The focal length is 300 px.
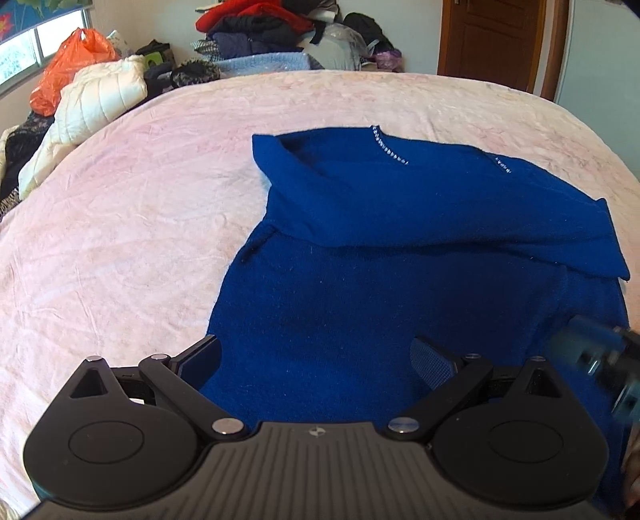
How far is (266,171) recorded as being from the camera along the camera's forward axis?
28.7 cm

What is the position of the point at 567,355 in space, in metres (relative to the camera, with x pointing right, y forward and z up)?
(0.195, 0.165, -0.071)

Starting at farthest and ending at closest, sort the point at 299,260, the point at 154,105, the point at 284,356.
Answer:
the point at 154,105 > the point at 299,260 > the point at 284,356

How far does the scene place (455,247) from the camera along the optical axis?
24.3cm

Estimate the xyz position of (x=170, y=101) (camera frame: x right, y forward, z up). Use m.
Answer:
(-0.351, 0.572, 0.390)

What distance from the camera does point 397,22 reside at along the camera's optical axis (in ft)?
5.449

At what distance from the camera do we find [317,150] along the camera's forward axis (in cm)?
34.5

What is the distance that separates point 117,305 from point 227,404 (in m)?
0.144

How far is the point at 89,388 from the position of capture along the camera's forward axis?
0.235 feet

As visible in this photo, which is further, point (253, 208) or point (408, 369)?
point (253, 208)

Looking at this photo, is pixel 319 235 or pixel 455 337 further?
pixel 319 235

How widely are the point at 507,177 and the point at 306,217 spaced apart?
10.29 inches

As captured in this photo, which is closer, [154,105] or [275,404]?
[275,404]

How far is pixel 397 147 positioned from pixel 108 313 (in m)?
0.373

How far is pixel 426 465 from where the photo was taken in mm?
46

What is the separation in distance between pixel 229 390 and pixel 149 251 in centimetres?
17.0

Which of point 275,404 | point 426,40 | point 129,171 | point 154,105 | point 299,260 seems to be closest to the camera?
point 275,404

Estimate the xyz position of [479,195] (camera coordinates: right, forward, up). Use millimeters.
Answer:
(177, 289, 77)

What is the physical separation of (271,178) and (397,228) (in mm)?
128

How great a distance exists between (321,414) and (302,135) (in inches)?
12.48

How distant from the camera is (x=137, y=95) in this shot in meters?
0.574

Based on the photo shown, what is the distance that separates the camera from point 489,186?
0.299 meters

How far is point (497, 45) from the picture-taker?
1.576 metres
